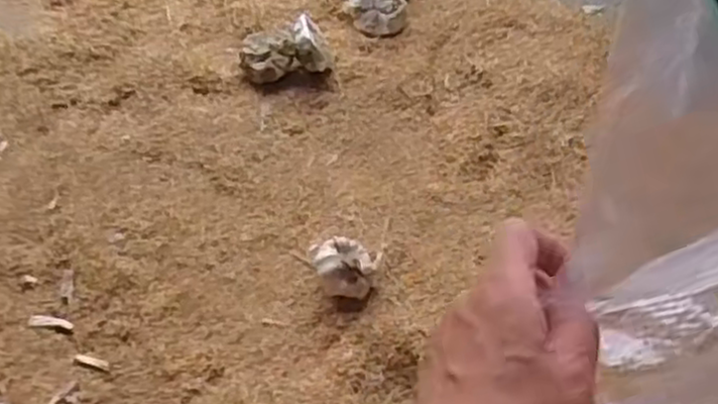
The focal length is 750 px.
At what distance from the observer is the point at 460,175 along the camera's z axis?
877 mm

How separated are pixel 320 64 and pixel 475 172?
234mm

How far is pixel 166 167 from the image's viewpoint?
34.61 inches

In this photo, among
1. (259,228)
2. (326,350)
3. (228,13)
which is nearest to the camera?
(326,350)

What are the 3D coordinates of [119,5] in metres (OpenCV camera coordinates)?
(-0.318, -0.261, 1.012)

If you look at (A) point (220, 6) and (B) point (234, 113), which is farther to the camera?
(A) point (220, 6)

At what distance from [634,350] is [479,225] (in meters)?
0.498

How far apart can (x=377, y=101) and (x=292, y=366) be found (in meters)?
0.358

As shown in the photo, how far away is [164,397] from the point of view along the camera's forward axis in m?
0.738

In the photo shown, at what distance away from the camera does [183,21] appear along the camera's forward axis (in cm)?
100.8

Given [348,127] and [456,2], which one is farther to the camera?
[456,2]

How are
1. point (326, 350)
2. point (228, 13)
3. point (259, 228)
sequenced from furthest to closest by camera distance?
point (228, 13)
point (259, 228)
point (326, 350)

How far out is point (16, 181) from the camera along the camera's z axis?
2.870ft

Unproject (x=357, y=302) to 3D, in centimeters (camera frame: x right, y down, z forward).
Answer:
(-0.1, 10.4, 77.7)

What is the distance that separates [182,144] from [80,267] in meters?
0.182

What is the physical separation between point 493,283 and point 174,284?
1.803 feet

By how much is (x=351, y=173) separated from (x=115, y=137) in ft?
0.939

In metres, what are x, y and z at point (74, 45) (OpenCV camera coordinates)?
(-0.365, -0.200, 0.979)

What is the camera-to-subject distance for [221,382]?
0.746 m

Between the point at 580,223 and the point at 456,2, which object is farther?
the point at 456,2

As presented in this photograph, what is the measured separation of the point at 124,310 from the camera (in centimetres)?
78.6

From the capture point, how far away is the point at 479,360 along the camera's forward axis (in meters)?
0.310

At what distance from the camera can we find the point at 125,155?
889mm
